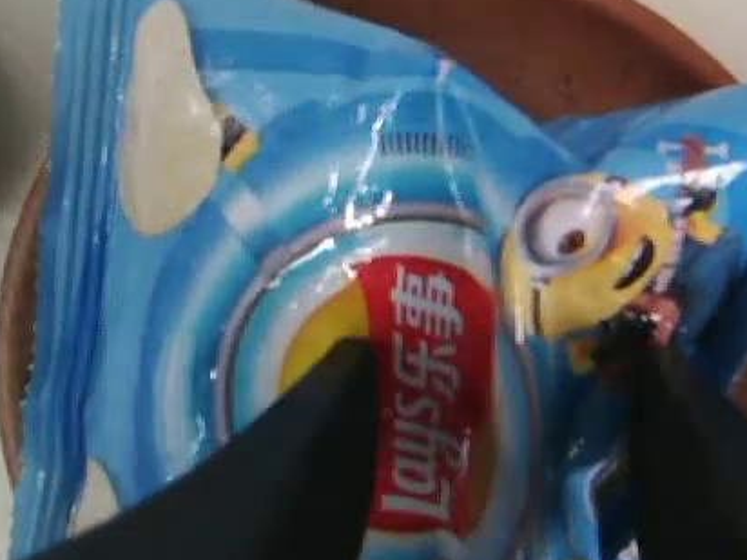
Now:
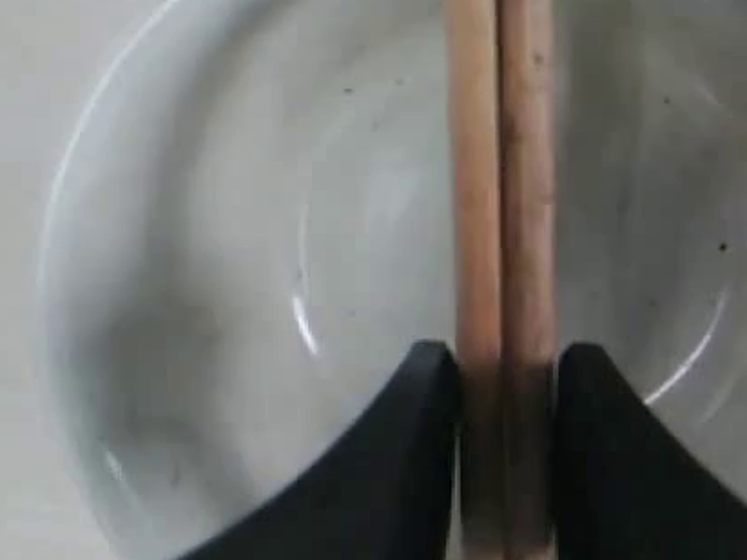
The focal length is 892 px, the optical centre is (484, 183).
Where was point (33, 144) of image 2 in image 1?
out of view
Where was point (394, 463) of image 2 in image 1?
on the gripper
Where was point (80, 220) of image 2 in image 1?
out of view
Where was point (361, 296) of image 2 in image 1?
out of view
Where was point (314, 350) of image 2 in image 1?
out of view
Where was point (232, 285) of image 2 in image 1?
out of view
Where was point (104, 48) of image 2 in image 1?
out of view
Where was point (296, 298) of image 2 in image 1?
out of view
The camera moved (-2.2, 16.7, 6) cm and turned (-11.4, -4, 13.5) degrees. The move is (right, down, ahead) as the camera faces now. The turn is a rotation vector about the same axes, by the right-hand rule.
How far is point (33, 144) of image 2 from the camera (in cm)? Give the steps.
Same point in image 1: out of view, so can't triangulate
Estimated depth ≈ 17.7 cm
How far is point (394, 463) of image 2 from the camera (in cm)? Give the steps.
Same point in image 1: it moves with the camera, so can't triangulate
Estimated depth ≈ 8.4 cm
